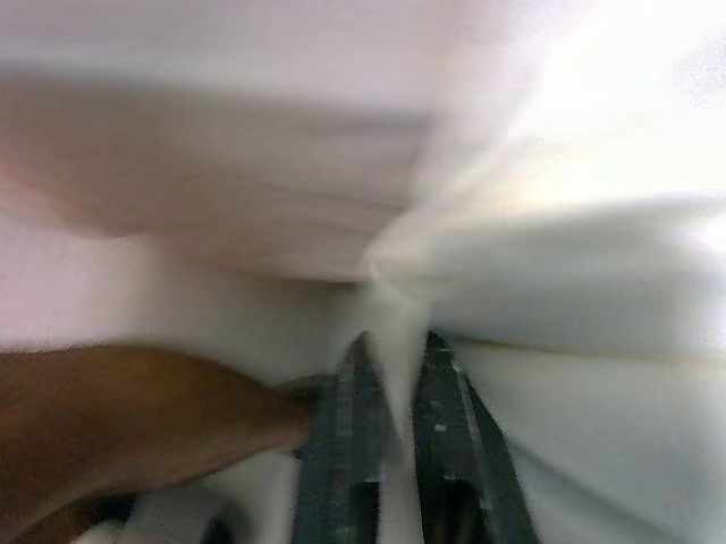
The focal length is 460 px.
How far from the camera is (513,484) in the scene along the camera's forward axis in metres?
0.07

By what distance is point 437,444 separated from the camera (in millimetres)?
71

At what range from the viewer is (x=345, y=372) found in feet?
0.28

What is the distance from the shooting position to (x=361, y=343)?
8.3 cm

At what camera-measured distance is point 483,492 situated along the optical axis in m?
0.06

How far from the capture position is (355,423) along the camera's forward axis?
0.246ft

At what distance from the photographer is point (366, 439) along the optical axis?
72 mm

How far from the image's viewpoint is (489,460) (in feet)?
0.23

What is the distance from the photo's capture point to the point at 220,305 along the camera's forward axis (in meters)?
0.82
